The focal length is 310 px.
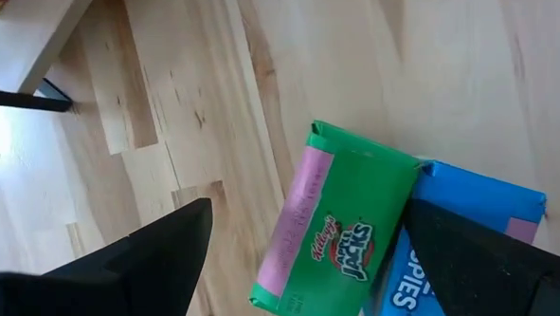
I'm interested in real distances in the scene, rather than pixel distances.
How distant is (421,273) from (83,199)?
264 millimetres

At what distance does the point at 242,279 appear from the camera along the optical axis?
0.799 feet

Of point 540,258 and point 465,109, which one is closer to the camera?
point 540,258

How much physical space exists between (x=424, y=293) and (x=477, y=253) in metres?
0.039

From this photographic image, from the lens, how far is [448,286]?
83 mm

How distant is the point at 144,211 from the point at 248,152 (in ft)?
0.329

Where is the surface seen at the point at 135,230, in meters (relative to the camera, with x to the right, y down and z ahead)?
(-0.120, 0.059, 0.254)

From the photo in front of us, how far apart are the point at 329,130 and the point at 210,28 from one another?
0.172m

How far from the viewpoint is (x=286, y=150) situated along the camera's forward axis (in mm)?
233

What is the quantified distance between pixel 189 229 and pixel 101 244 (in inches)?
8.67

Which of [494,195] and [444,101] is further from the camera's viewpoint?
[444,101]

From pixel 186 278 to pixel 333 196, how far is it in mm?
53

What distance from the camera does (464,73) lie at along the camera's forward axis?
0.214 m

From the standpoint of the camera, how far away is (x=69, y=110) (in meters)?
0.255

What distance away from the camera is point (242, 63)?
0.234 metres

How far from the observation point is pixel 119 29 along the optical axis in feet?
0.806

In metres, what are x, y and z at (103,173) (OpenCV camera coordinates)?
(-0.146, 0.013, 0.255)

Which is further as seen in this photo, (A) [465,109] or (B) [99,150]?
(B) [99,150]

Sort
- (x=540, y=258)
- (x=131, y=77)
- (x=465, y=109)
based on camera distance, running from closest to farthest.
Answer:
(x=540, y=258)
(x=465, y=109)
(x=131, y=77)

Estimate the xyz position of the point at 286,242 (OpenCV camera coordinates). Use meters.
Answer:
(0.002, 0.030, 0.110)

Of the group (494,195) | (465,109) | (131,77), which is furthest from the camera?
(131,77)

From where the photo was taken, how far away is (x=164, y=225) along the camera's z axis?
0.266 feet

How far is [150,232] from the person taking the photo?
7.7 centimetres
